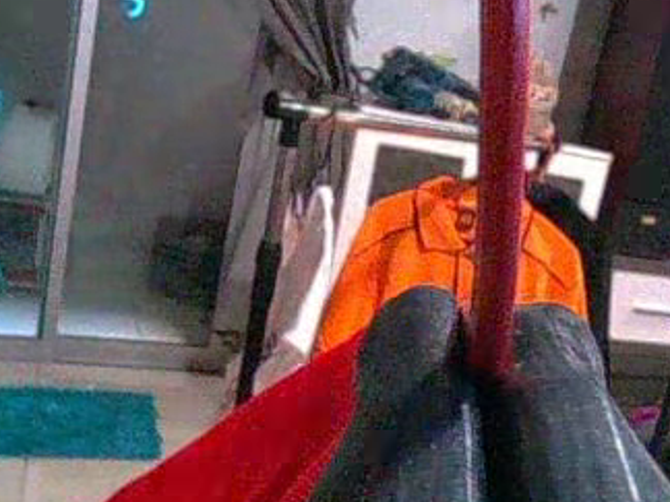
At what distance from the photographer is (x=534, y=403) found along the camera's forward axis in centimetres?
7.3

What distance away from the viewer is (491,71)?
6.8 centimetres

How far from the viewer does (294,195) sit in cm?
104.6

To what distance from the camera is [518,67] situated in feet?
0.219

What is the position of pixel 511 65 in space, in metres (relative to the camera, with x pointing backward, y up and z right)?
(-0.067, 0.015, 0.014)

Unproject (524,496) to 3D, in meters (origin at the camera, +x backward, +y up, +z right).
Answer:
(-0.065, -0.019, 0.015)

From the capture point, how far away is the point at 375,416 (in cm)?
7.2

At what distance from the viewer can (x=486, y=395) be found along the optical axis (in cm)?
8.1

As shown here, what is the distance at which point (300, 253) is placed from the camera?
977 millimetres

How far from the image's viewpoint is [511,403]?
0.075m

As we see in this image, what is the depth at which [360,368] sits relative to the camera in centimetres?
8.5
